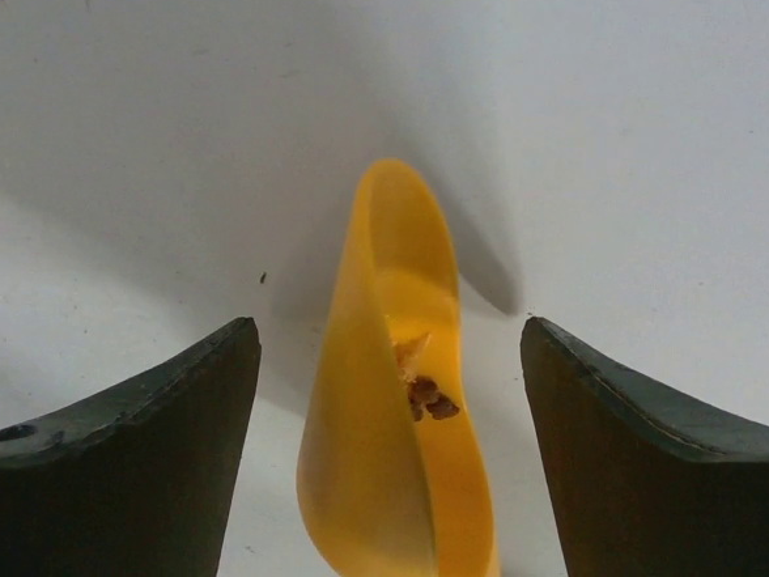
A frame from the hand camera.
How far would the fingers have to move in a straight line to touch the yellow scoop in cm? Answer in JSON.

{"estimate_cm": 5.0}

